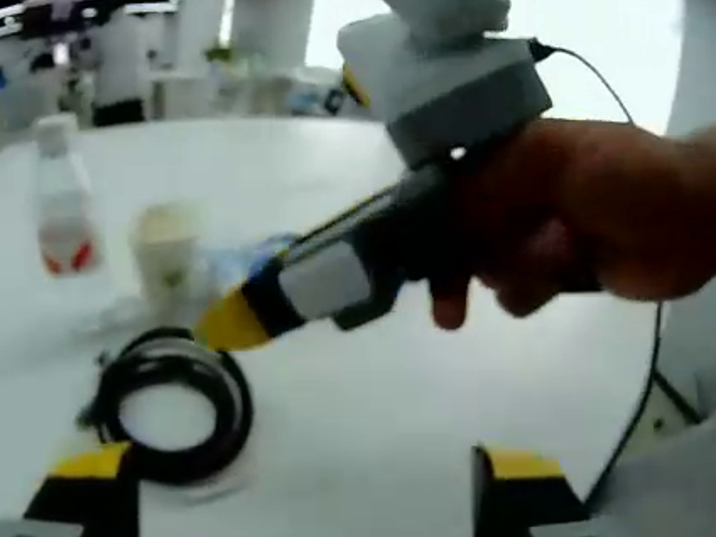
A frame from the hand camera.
The depth at pixel (205, 338) is 147 mm.
The depth at pixel (85, 477) is 65 mm.
The depth at pixel (265, 423) is 216 mm.
The depth at pixel (186, 519) is 145 mm.
The depth at pixel (505, 338) is 357 mm.
The depth at pixel (37, 331) is 212 mm.
The camera is separated from pixel (189, 515) by 148 mm.
The straight-line distance between pixel (205, 338) and pixel (189, 515) is 108 mm.
